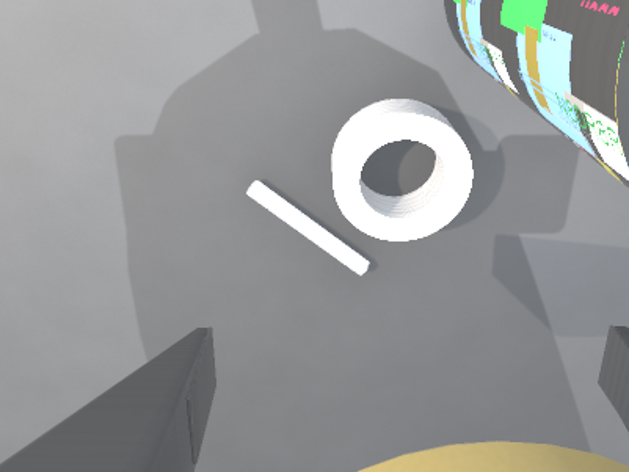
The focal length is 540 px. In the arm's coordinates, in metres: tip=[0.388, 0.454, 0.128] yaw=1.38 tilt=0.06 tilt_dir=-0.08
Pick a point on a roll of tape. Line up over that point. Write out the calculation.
Roll of tape: at (416, 204)
Where the gripper would land: (369, 170)
Gap right in the picture ≈ 0.018 m
Gap up in the picture ≈ -0.010 m
Picture right, in the arm's axes = (cos(yaw), sin(yaw)) = (cos(1.38), sin(1.38)) = (0.190, 0.982)
Picture up, in the arm's axes = (-sin(yaw), cos(yaw)) = (-0.982, 0.190)
Move = gap right × picture right + gap up × picture up = 0.018 × (0.190, 0.982) + (-0.010) × (-0.982, 0.190) = (0.013, 0.016) m
Target = tip + move = (0.388, 0.454) + (0.013, 0.016) = (0.401, 0.470) m
Length of the move = √(0.013² + 0.016²) = 0.021 m
Lined up already (within 0.02 m)? 0.021 ≥ 0.02, so no
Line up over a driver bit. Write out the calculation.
Driver bit: at (308, 226)
Where the gripper would land: (369, 170)
Gap right in the picture ≈ -0.024 m
Gap up in the picture ≈ -0.021 m
Picture right, in the arm's axes = (cos(yaw), sin(yaw)) = (cos(1.38), sin(1.38)) = (0.190, 0.982)
Picture up, in the arm's axes = (-sin(yaw), cos(yaw)) = (-0.982, 0.190)
Move = gap right × picture right + gap up × picture up = -0.024 × (0.190, 0.982) + (-0.021) × (-0.982, 0.190) = (0.016, -0.028) m
Target = tip + move = (0.388, 0.454) + (0.016, -0.028) = (0.404, 0.426) m
Length of the move = √(0.016² + (-0.028)²) = 0.032 m
Lined up already (within 0.02 m)? 0.032 ≥ 0.02, so no
